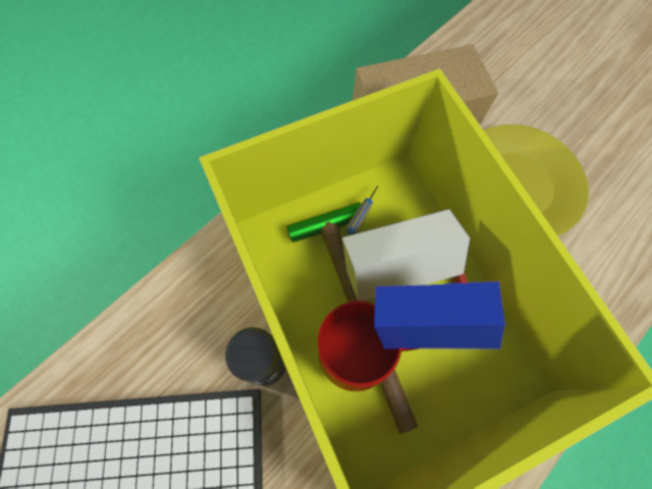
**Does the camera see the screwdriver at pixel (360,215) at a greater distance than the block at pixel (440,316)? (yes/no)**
yes

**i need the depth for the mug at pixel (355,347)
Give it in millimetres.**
That's 516 millimeters.

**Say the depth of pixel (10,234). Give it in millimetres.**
About 1245 millimeters.

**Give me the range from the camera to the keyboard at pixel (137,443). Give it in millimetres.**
488 millimeters.

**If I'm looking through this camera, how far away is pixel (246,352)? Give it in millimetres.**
414 millimeters, roughly.

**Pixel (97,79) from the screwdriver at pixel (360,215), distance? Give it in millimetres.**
Around 1332 millimeters.

